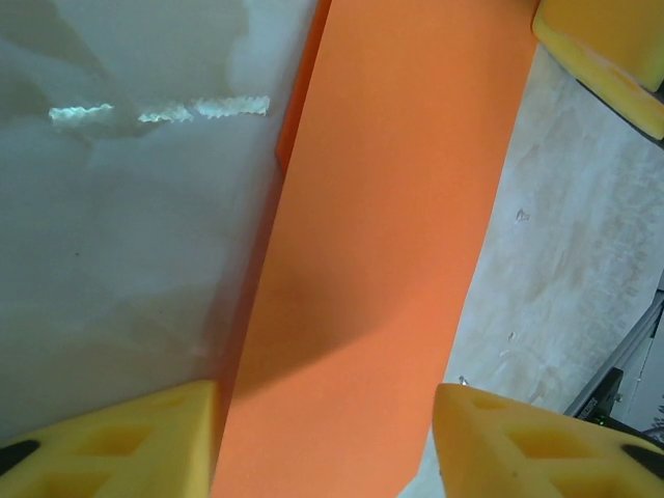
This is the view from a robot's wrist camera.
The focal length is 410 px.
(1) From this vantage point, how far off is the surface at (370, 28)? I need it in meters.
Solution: 0.093
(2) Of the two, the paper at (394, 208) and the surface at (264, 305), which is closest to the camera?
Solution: surface at (264, 305)
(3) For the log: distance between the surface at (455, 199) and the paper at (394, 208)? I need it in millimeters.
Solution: 32
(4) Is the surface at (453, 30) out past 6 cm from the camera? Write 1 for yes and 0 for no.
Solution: 1
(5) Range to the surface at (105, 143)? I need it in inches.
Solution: 2.6
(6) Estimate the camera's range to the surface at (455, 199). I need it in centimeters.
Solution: 13.8
